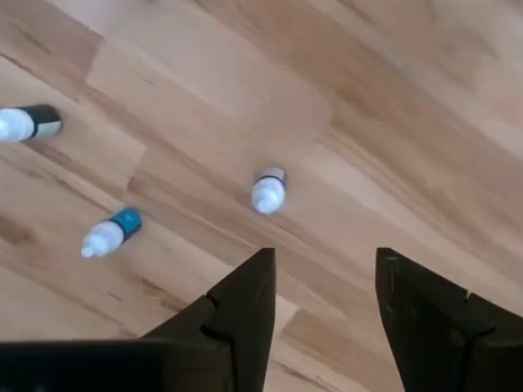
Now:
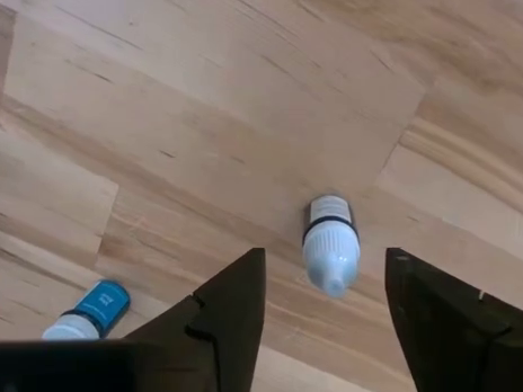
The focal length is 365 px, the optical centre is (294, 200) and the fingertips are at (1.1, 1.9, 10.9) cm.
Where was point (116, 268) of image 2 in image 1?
[135, 200]
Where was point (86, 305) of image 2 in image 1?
[117, 218]
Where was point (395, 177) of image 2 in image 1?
[313, 160]
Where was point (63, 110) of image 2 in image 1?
[121, 97]
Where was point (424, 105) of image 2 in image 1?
[334, 122]
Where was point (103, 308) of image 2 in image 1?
[126, 222]
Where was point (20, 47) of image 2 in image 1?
[102, 57]
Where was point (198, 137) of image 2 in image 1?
[202, 124]
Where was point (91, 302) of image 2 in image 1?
[120, 217]
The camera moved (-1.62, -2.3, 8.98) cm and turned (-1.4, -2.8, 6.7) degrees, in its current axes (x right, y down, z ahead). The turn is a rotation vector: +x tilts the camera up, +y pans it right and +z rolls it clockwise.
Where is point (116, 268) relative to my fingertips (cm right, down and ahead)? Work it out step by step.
Same point in image 1: (135, 200)
Lens distortion: small
Corrected for the turn = (135, 200) rotated by (1.4, 2.8, -6.7) degrees = (156, 208)
Shift in y = 208 − 268 = -60 px
Pixels from centre = 208 − 200 = 8 px
Depth = (focal length × move down − pixels from centre × move ahead) / shift = (365 × (-2.3) − 8 × 8.98) / (-60) = (-839.5 − 71.84) / (-60) = -911.34 / (-60) = 15.2 cm
Right of the camera = (x − centre x) × depth / focal length = (116 − 294) × 15.2 / 365 = -7.4 cm
Down from the camera = (y − centre y) × depth / focal length = (268 − 200) × 15.2 / 365 = 2.8 cm
From the fingertips = (right, down, depth) − fingertips = (-7.4, 2.8, 15.2) − (1.1, 1.9, 10.9) = (-8.5, 0.9, 4.3) cm
Between the fingers? no
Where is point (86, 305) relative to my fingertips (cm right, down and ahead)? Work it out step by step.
Same point in image 1: (117, 218)
Lens distortion: small
Corrected for the turn = (117, 218) rotated by (1.4, 2.8, -6.7) degrees = (141, 228)
Shift in y = 228 − 305 = -77 px
Pixels from centre = 228 − 200 = 28 px
Depth = (focal length × move down − pixels from centre × move ahead) / shift = (365 × (-2.3) − 28 × 8.98) / (-77) = (-839.5 − 251.44) / (-77) = -1090.94 / (-77) = 14.2 cm
Right of the camera = (x − centre x) × depth / focal length = (86 − 294) × 14.2 / 365 = -8.1 cm
Down from the camera = (y − centre y) × depth / focal length = (305 − 200) × 14.2 / 365 = 4.1 cm
From the fingertips = (right, down, depth) − fingertips = (-8.1, 4.1, 14.2) − (1.1, 1.9, 10.9) = (-9.2, 2.2, 3.3) cm
Between the fingers? no
